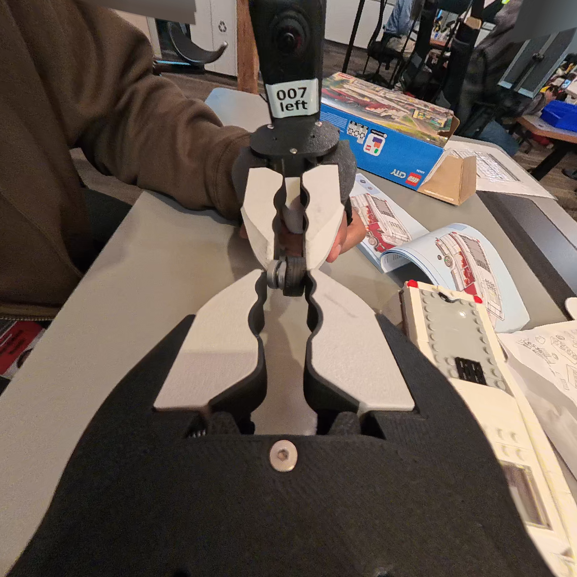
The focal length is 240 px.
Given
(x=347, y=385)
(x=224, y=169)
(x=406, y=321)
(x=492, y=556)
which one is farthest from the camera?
(x=224, y=169)

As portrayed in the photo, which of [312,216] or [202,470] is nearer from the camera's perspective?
[202,470]

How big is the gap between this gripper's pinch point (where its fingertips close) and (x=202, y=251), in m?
0.17

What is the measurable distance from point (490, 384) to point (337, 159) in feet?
0.62

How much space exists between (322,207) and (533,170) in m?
2.73

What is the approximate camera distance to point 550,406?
0.712 feet

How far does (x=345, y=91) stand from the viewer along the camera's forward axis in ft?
1.52

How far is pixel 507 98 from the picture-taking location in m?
1.55

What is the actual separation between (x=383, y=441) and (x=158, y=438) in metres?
0.05

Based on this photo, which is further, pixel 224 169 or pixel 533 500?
pixel 224 169

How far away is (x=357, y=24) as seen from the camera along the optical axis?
2.46m

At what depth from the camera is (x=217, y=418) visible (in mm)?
59

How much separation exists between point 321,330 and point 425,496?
0.164ft

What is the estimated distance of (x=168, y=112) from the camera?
0.29 m

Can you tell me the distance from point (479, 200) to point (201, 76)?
3728 mm

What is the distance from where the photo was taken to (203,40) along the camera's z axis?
111.61 inches

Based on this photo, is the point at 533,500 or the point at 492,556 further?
the point at 533,500

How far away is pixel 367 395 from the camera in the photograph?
0.07 metres

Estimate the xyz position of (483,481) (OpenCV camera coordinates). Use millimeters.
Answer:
(40, 39, 49)

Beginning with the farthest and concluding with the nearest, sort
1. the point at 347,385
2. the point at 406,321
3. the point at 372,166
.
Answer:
the point at 372,166
the point at 406,321
the point at 347,385

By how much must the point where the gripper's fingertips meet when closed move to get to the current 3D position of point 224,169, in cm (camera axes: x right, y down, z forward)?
(-7.1, -12.5, 12.9)

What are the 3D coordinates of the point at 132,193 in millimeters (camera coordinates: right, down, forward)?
(-953, -580, 1476)

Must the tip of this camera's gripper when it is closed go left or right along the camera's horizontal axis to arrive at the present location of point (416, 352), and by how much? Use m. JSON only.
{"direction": "right", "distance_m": 0.042}

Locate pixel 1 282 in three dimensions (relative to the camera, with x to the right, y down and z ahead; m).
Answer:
(-0.246, -0.005, 0.207)

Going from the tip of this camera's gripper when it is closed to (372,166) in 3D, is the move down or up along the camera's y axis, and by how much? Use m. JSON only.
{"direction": "up", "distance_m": 0.215}

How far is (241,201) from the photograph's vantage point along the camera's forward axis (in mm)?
169

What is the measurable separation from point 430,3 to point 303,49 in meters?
3.70
